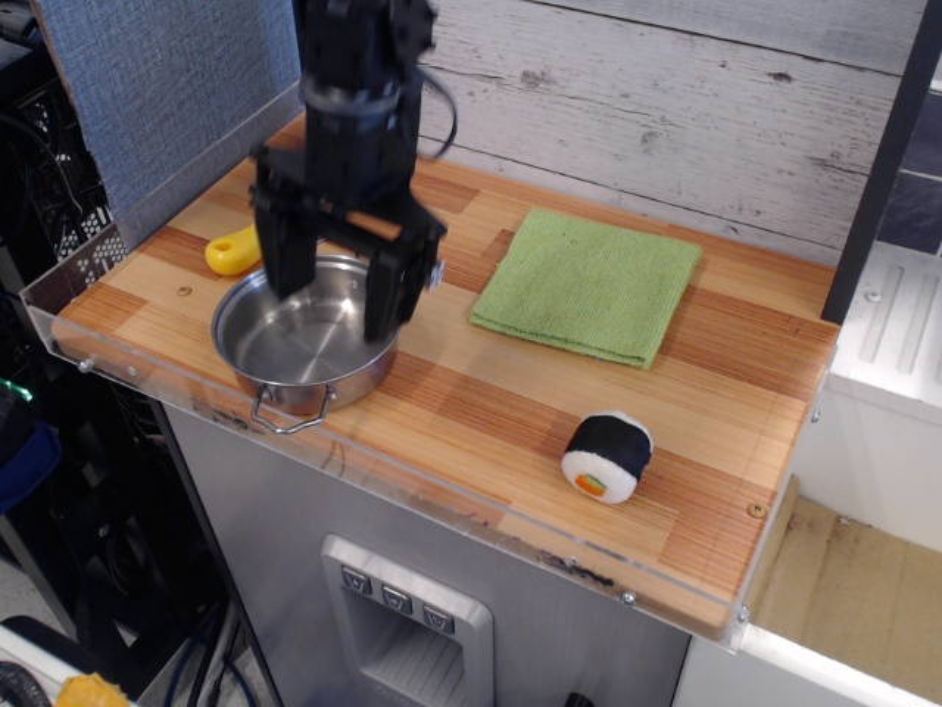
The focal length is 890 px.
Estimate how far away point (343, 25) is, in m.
0.334
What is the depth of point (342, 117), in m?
0.347
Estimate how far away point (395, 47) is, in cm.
33.9
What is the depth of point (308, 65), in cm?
34.9
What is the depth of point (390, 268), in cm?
37.6
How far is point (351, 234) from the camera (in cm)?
39.2
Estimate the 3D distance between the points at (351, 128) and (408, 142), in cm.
4.1
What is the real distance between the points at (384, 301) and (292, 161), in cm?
7.7
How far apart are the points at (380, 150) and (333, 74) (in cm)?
3.9
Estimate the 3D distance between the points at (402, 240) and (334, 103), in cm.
6.4
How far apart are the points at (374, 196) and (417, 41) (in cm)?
6.6
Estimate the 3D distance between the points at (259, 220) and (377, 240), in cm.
5.8
